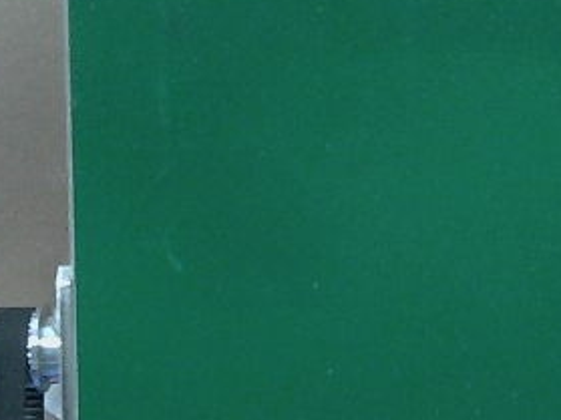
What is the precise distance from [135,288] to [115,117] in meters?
0.034

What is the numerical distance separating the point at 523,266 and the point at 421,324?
0.079 ft

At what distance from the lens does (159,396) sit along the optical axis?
188mm

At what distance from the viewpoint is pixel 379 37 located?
185 millimetres

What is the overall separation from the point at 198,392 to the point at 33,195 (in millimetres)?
93

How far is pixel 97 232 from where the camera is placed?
0.185m

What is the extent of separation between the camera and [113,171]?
0.606ft

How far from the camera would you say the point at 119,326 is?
0.187m

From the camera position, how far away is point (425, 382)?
190 millimetres

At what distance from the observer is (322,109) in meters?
0.186

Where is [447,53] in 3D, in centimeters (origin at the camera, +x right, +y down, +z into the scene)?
(3.3, -3.1, 18.6)

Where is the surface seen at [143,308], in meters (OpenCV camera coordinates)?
(-0.027, 0.020, 0.187)

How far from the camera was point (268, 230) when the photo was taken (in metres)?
0.187

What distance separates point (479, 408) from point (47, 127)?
13.7cm

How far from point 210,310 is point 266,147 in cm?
3.4

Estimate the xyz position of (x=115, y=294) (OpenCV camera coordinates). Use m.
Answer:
(-0.033, 0.017, 0.186)

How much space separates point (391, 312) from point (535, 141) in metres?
0.045

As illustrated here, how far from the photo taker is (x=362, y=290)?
0.189m
